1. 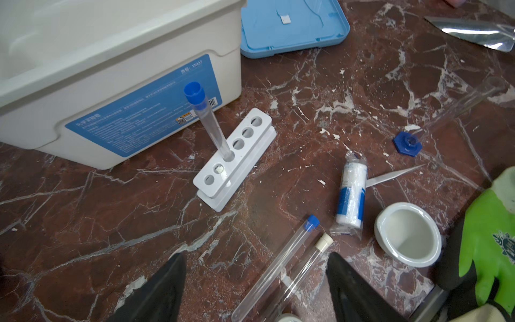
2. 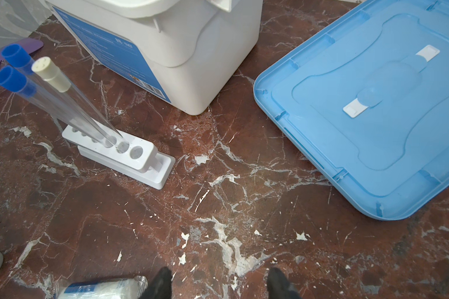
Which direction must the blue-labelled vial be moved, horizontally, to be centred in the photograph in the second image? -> right
